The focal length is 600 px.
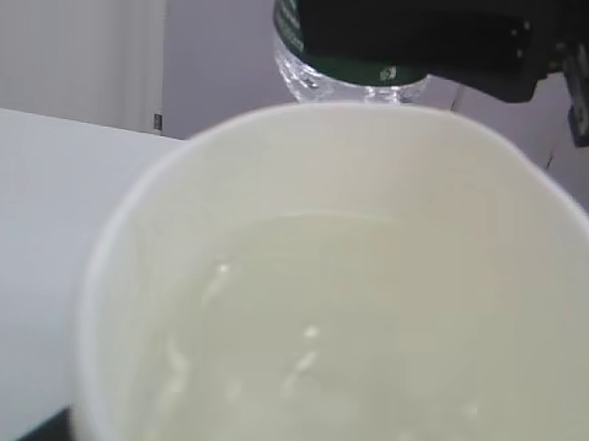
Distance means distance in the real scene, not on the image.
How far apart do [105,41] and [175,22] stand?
27.6cm

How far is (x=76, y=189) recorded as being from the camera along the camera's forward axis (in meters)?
0.430

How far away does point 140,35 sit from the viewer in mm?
1388

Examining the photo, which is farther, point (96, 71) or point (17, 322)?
point (96, 71)

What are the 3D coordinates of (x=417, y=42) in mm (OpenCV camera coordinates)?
(35, -51, 168)

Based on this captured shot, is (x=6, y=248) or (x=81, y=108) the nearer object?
(x=6, y=248)

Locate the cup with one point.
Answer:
[357, 327]

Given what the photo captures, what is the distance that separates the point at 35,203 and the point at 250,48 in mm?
1197

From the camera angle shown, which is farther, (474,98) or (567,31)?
(474,98)

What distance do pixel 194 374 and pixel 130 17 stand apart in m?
1.353

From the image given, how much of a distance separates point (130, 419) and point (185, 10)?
4.882ft

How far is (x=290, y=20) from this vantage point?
0.188 m

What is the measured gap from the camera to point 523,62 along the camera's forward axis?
16.1cm

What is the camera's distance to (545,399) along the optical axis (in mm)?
84

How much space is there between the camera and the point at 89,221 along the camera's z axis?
0.400 m

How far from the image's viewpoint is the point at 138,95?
145.7 cm

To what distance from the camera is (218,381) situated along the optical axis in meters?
0.117

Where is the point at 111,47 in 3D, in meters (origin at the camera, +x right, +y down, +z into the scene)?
(-0.381, -0.362, 1.271)
